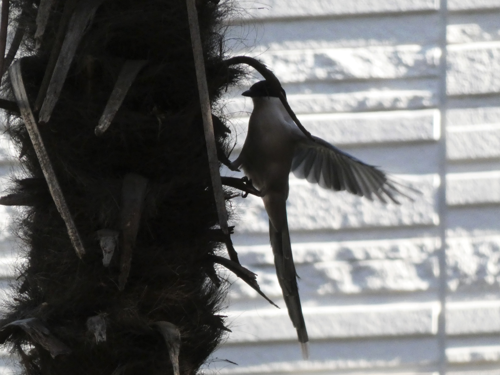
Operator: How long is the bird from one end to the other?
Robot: 373 mm
